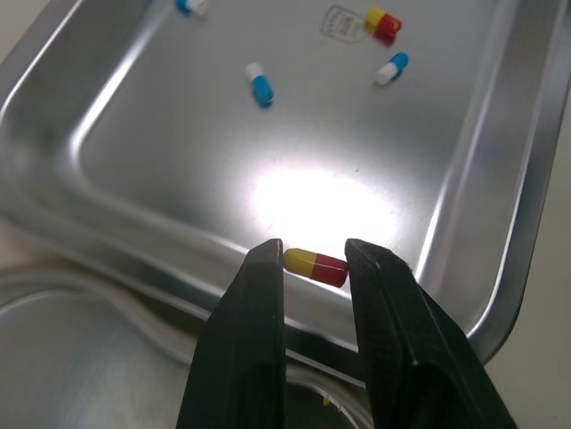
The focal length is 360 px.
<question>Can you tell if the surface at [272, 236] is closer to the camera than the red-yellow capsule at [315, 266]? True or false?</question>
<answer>false</answer>
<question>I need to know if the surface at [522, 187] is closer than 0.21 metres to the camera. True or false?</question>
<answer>true</answer>
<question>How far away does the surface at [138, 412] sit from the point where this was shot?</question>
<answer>About 125 millimetres.</answer>
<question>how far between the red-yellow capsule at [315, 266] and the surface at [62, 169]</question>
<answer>Best guess: 122 millimetres.</answer>
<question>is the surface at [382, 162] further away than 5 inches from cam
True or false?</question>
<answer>true</answer>
